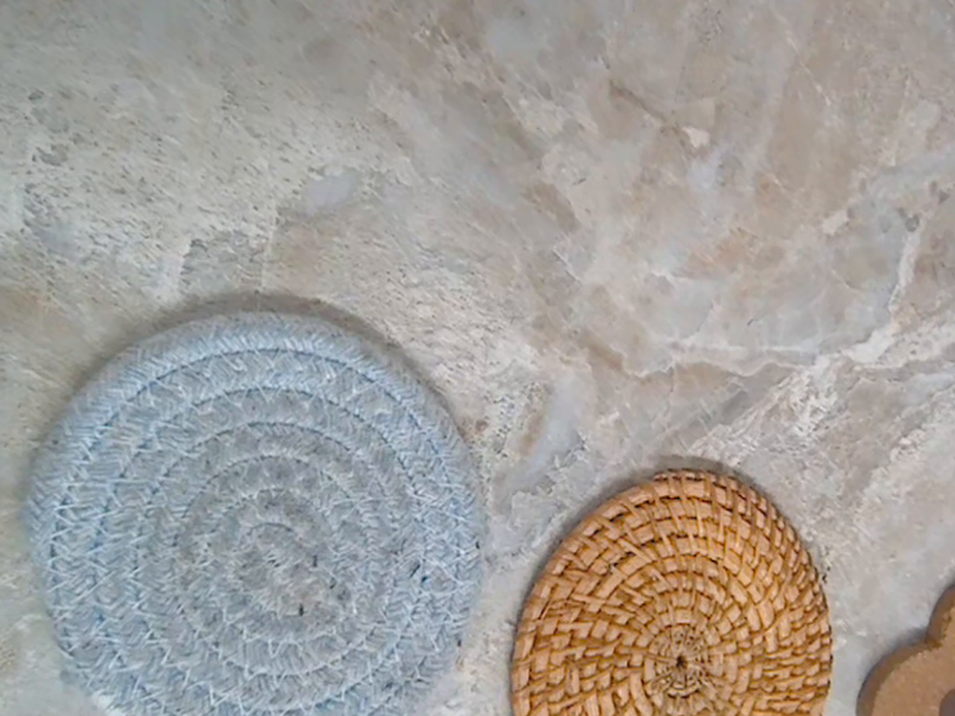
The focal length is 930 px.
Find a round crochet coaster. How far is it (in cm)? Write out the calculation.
Location: (256, 519)
Edges: (46, 597), (474, 486)
Span in the image = √((474 − 46)² + (597 − 486)²) = 442 px
Actual span ≈ 10.0 cm
Depth = focal length × actual span / span in the image = 930 × 10.0 / 442 = 21.0 cm
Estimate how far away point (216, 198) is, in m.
0.220
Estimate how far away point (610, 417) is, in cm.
26.3
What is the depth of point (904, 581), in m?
0.306
